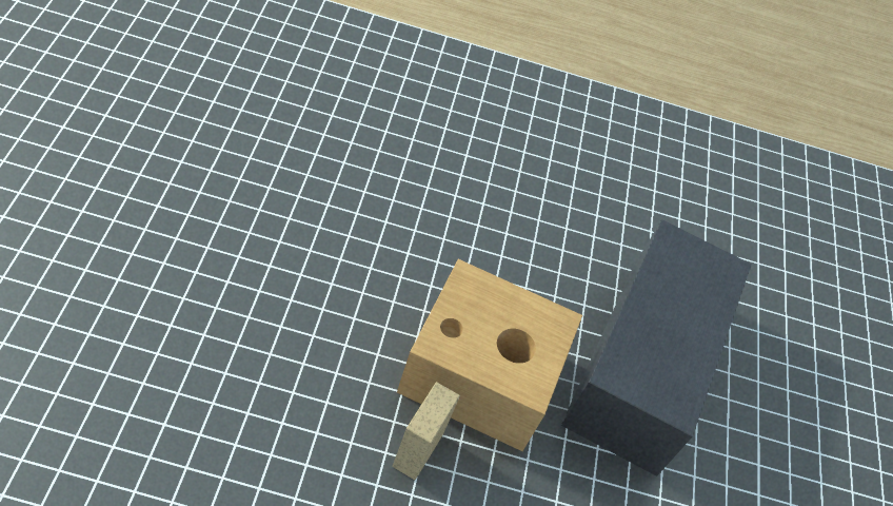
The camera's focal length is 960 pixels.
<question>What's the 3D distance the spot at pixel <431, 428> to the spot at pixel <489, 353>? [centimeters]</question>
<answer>~9.6 centimeters.</answer>
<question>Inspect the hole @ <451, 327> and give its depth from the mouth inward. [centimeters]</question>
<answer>~1.4 centimeters.</answer>
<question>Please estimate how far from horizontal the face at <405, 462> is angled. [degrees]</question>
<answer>~90°.</answer>
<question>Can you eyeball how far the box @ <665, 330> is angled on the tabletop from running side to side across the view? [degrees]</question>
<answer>~64°.</answer>
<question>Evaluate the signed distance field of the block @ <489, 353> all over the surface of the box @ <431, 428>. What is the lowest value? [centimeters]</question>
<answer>~1.7 centimeters.</answer>
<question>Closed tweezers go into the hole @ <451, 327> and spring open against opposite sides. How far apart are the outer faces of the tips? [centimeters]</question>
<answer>~2.1 centimeters.</answer>
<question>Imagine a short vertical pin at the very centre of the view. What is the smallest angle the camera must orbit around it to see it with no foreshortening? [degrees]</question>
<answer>~51°.</answer>
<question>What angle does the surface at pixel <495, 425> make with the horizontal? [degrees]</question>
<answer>~90°.</answer>
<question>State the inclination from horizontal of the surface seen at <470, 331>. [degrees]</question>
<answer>~0°.</answer>
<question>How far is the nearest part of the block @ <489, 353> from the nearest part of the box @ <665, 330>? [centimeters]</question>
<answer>~2.5 centimeters.</answer>
